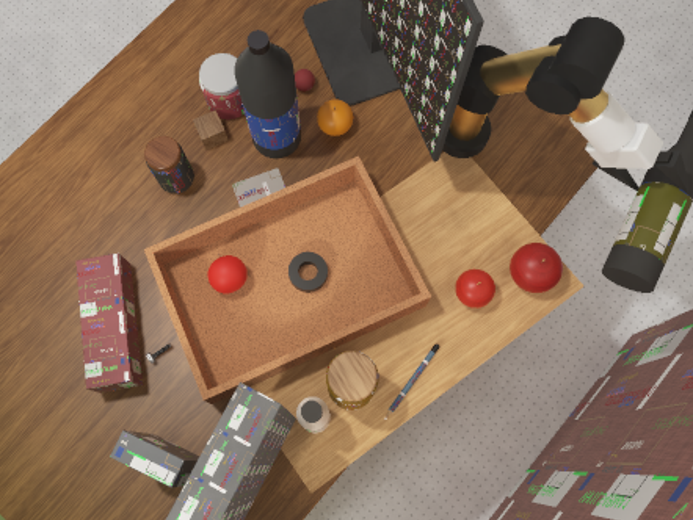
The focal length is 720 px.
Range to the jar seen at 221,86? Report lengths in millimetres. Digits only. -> 1191
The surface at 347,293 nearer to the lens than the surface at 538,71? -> no
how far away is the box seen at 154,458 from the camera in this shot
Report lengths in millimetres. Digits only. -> 962
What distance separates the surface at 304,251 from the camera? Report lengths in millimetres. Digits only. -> 1219
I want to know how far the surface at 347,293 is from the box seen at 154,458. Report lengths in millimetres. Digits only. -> 408
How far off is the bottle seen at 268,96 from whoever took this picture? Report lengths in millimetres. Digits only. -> 1048
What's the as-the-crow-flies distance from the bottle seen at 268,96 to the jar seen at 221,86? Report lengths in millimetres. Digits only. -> 179
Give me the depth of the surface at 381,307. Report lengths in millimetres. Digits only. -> 1195
